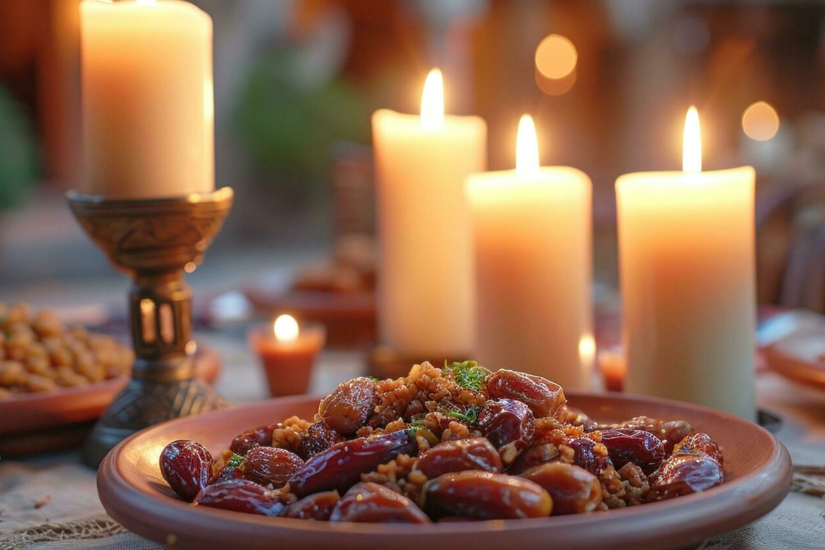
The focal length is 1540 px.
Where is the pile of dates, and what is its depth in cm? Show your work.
Location: (446, 461)
Opposite edges: (163, 470), (720, 451)
Size in the image = sqrt((720 - 163)**2 + (470 - 451)**2) = 557 px
Real size ~ 19.6 cm
Depth = focal length * real size / size in the image = 1540 * 19.6 / 557 = 54.2 cm
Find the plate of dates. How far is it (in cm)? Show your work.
Location: (445, 487)
Opposite edges: (103, 498), (787, 481)
Size in the image = sqrt((787 - 103)**2 + (498 - 481)**2) = 684 px
Real size ~ 23.2 cm
Depth = focal length * real size / size in the image = 1540 * 23.2 / 684 = 52.2 cm
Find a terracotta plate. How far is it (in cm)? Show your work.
Location: (440, 542)
Opposite edges: (109, 513), (787, 491)
Size in the image = sqrt((787 - 109)**2 + (513 - 491)**2) = 678 px
Real size ~ 21.4 cm
Depth = focal length * real size / size in the image = 1540 * 21.4 / 678 = 48.6 cm
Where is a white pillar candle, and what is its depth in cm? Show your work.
Location: (689, 282)
Opposite edges: (689, 111), (696, 403)
Size in the image = sqrt((696 - 689)**2 + (403 - 111)**2) = 292 px
Real size ~ 13.5 cm
Depth = focal length * real size / size in the image = 1540 * 13.5 / 292 = 71.2 cm
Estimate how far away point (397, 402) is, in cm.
58.3
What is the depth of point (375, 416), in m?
0.581
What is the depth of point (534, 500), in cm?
50.3
